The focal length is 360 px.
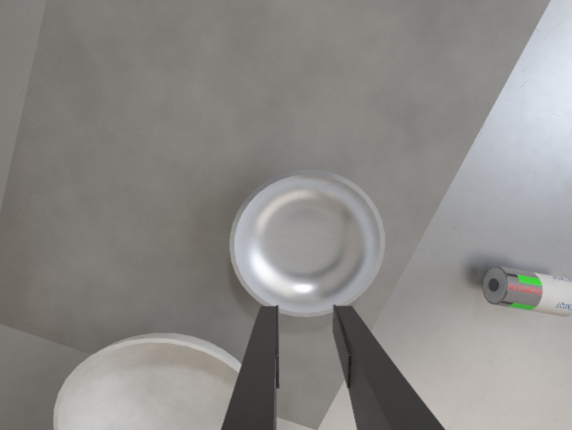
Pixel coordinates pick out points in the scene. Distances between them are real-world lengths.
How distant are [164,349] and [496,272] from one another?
9.41 inches

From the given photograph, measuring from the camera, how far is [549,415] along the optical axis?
29.2 cm

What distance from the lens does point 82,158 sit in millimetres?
228

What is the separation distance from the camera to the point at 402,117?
229 millimetres

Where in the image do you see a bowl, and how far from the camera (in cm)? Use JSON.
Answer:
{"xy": [307, 243], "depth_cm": 24.4}

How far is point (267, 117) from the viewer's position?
226 millimetres

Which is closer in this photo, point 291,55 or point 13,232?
point 291,55

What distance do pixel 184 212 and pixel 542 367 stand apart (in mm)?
292

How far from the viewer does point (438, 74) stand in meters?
0.22

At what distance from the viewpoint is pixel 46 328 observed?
25.8cm

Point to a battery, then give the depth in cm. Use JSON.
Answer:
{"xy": [531, 291], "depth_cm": 23.5}

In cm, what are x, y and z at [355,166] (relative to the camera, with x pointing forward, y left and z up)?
(23.6, -4.5, 3.1)

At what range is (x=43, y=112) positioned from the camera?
22.1 centimetres

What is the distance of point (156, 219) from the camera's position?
0.24 metres

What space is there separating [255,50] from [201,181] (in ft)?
0.29

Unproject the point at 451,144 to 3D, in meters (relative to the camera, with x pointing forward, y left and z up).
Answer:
(0.235, -0.106, 0.045)

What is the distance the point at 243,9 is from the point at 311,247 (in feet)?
0.50
